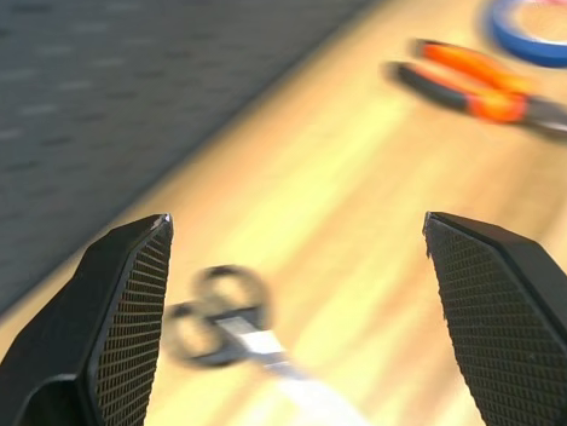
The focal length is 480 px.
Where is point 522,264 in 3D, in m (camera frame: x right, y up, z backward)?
(0.037, -0.008, -0.076)

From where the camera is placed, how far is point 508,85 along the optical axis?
36.6 cm

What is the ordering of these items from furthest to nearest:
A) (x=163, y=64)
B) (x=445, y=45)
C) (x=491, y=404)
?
(x=445, y=45) > (x=163, y=64) > (x=491, y=404)

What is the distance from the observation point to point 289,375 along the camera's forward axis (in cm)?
27.1

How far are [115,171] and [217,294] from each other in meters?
0.107

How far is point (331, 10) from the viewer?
1.351ft

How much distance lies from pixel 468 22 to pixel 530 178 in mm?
185

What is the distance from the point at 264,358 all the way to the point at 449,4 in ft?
1.235

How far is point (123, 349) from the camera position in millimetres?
71

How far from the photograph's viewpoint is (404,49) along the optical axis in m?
0.420

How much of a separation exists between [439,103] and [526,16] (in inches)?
5.74

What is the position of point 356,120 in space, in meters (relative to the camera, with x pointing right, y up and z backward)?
(0.057, 0.073, -0.376)

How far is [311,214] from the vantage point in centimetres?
32.9

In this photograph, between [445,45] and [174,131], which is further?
[445,45]

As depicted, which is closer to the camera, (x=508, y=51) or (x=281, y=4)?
(x=281, y=4)

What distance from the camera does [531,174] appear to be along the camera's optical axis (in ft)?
1.095

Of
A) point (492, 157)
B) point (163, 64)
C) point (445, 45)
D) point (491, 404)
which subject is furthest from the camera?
point (445, 45)

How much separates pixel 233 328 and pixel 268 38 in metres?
0.219

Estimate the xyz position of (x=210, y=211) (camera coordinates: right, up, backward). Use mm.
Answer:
(-52, 1, -336)

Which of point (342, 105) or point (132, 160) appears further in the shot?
point (342, 105)

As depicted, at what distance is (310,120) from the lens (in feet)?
1.244

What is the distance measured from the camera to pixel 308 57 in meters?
0.422

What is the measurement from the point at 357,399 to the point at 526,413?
0.665ft
